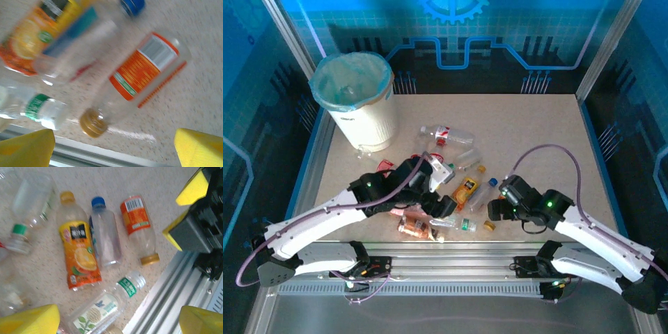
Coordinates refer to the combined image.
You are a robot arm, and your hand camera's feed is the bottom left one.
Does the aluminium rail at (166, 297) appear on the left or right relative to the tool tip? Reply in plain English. Confirmed: right.
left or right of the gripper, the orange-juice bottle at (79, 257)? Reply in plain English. Left, that's it.
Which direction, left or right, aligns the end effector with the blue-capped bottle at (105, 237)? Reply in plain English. Left.
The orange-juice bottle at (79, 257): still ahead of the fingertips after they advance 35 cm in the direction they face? Nope.
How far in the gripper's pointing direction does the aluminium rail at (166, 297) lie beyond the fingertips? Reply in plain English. 19.2 cm more.
